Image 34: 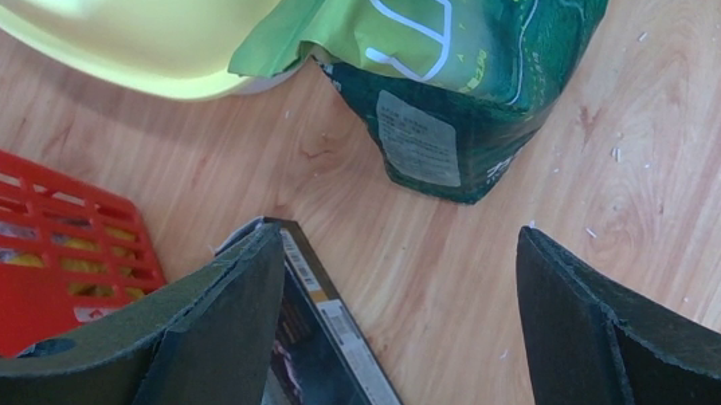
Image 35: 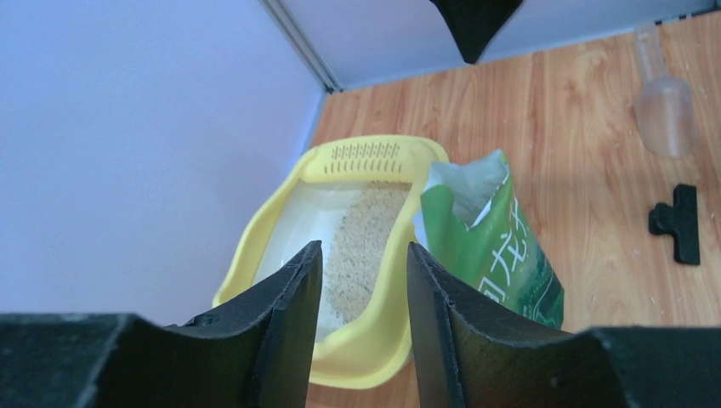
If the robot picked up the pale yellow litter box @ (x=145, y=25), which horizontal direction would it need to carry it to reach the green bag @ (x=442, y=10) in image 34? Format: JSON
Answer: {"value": "right"}
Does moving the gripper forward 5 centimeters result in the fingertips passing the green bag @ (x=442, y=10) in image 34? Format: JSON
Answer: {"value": false}
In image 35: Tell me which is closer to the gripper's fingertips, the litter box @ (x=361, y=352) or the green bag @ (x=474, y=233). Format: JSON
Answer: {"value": "green bag"}
